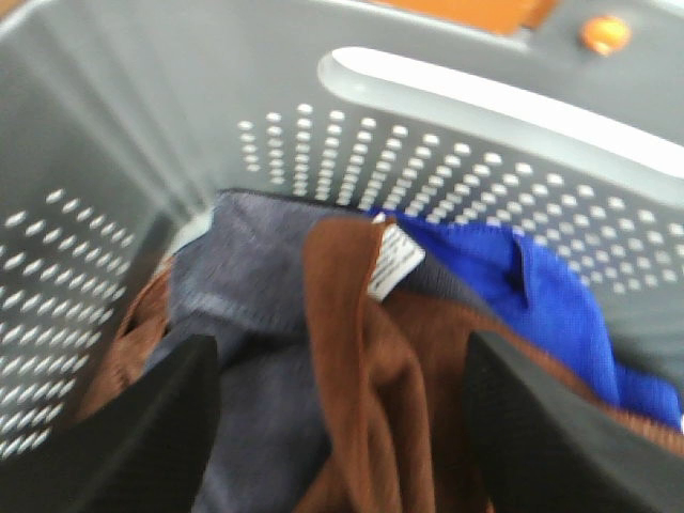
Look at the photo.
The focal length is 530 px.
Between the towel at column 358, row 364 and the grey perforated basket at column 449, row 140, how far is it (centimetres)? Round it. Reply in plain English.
7 centimetres or so.

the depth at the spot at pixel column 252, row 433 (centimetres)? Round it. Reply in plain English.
The depth is 17 centimetres.

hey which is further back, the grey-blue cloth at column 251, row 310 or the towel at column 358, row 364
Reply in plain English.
The grey-blue cloth is the farther one.

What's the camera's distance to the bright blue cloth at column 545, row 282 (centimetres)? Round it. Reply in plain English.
That's 22 centimetres.

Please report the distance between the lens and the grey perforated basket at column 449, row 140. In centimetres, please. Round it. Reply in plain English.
The depth is 16 centimetres.

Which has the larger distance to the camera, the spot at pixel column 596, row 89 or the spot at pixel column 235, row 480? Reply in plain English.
Farther: the spot at pixel column 235, row 480

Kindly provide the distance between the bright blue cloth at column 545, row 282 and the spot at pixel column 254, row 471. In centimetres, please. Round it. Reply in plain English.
Somewhere around 14 centimetres.

